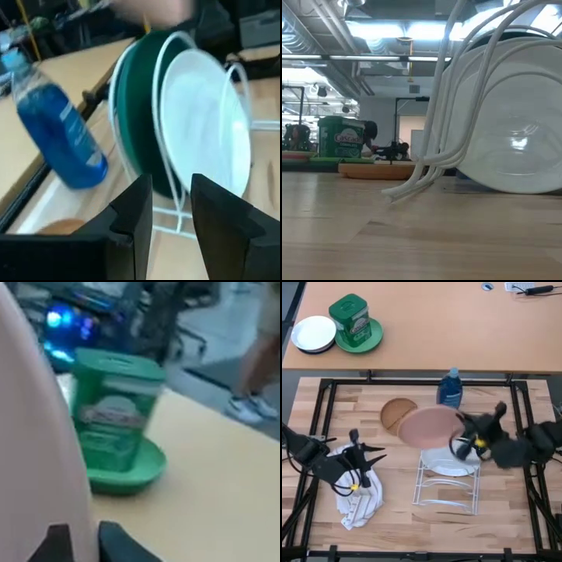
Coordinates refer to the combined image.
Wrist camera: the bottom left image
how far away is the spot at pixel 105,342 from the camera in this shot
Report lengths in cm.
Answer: Approximately 323.6 cm.
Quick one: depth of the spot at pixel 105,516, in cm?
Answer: Approximately 82.2 cm.
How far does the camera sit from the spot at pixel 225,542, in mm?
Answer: Approximately 850 mm.
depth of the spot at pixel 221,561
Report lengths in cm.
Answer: Approximately 80.3 cm.
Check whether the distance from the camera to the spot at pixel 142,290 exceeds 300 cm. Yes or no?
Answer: Yes.
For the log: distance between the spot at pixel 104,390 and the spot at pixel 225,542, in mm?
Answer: Approximately 328 mm.
